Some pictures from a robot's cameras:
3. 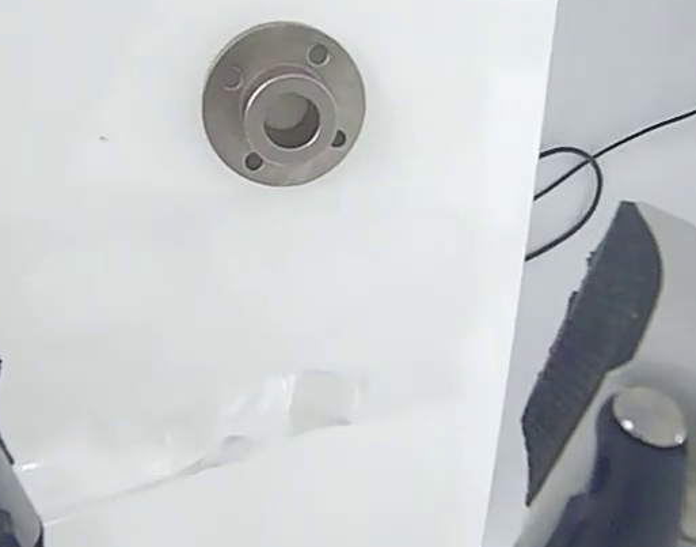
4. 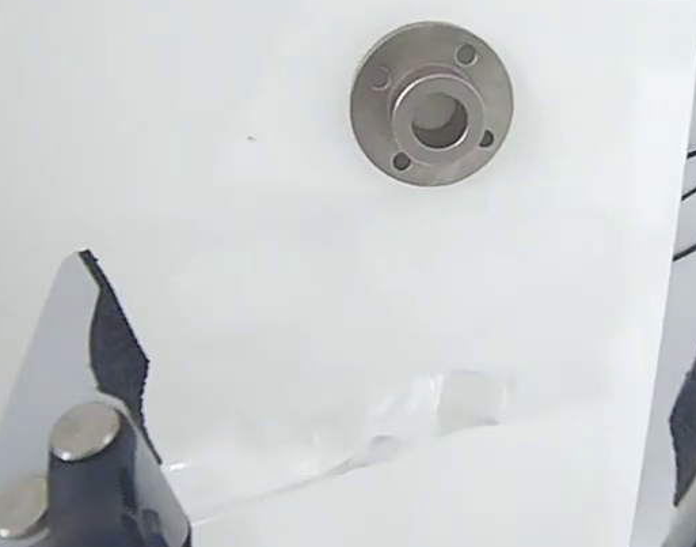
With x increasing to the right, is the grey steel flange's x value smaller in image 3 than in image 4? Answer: Yes.
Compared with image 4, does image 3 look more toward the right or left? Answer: Right.
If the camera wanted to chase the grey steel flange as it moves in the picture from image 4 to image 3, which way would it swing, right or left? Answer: Left.
